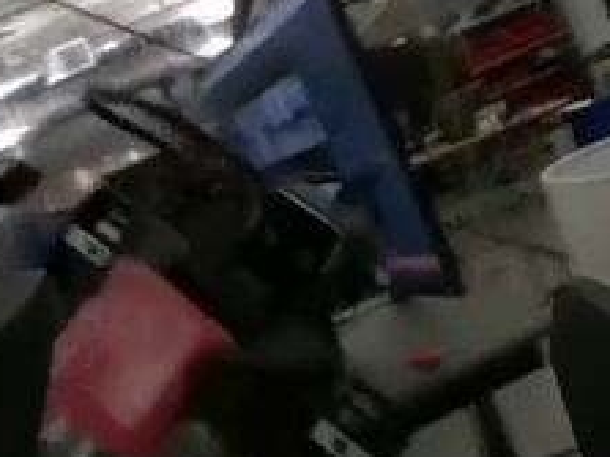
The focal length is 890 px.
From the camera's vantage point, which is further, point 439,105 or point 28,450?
point 439,105

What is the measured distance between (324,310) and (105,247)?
10.2cm

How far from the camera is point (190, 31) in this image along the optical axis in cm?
549.2

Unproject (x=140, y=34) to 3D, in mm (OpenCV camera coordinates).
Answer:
(-1022, -1205, 5386)

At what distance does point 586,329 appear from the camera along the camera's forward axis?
0.10 meters

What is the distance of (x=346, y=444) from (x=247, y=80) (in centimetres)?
90.6

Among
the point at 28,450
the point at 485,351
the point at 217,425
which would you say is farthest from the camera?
the point at 485,351

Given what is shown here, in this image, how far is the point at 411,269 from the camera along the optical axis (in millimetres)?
1090

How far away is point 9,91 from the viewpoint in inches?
201.57

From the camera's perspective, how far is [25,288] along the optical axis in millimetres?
98

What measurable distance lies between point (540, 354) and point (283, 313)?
922mm

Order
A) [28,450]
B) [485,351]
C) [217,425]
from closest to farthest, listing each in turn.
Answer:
[28,450]
[217,425]
[485,351]

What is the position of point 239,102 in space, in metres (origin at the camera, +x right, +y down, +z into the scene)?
(-0.097, -0.183, 1.277)

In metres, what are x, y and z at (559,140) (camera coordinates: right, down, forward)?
(1.396, -0.492, 5.046)

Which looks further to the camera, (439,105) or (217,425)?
(439,105)

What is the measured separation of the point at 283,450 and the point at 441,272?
71.3 centimetres

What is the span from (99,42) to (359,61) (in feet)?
15.23

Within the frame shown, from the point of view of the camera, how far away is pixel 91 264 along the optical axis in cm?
40.0

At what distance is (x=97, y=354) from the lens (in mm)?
306

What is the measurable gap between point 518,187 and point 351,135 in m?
4.19

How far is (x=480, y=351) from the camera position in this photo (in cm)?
121.5

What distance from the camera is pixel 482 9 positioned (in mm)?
5211
